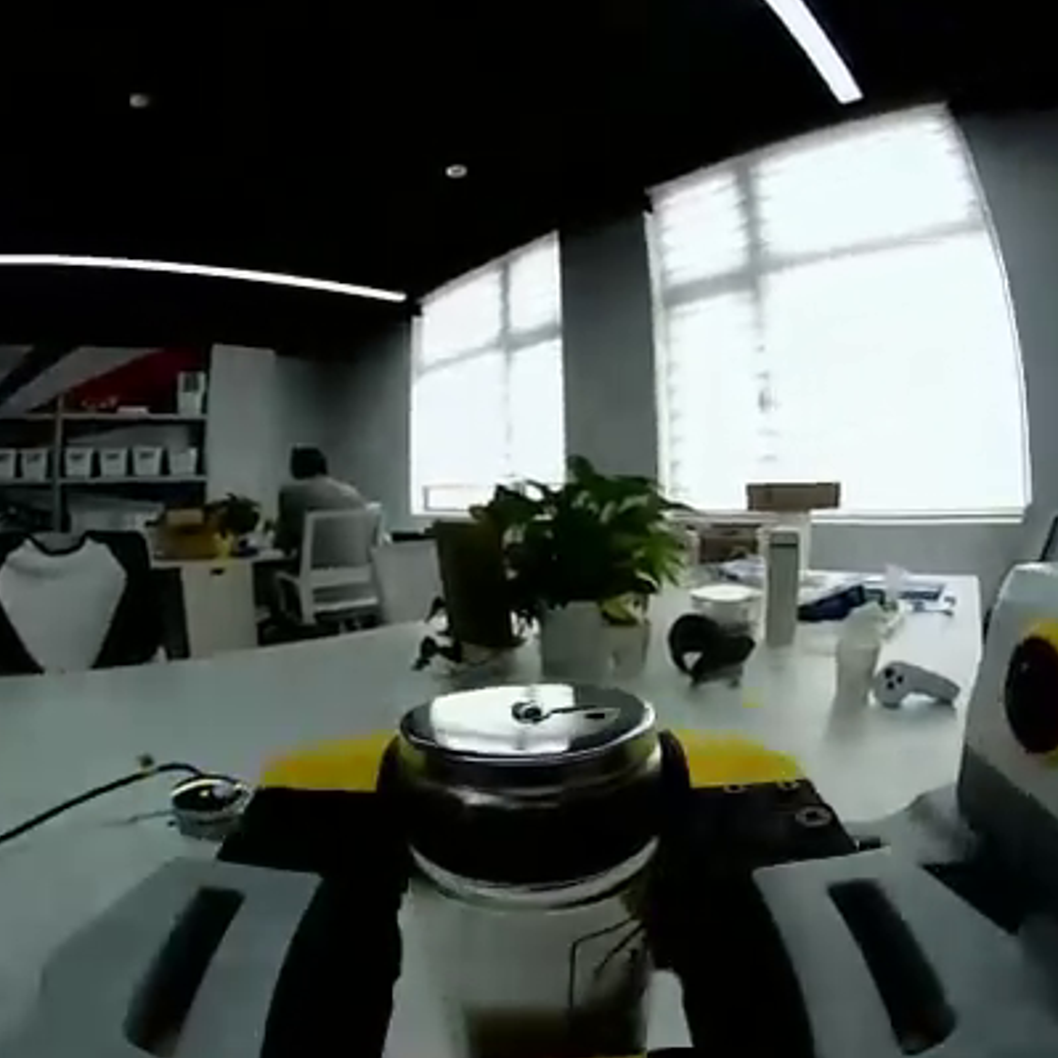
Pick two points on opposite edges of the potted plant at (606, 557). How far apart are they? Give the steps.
Physical span: about 30.1 cm
Opposite edges: (510, 597), (675, 530)
Span in the image = sqrt((675 - 510)^2 + (597 - 530)^2) = 178 px
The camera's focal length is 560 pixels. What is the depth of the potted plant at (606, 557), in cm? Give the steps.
Distance = focal length * physical span / span in the image = 560 * 30.1 / 178 = 94.7 cm
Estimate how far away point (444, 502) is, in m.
4.08
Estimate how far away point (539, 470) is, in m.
3.37
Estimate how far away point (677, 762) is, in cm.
9.2
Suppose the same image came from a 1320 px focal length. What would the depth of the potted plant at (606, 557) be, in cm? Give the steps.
Distance = focal length * physical span / span in the image = 1320 * 30.1 / 178 = 223.2 cm
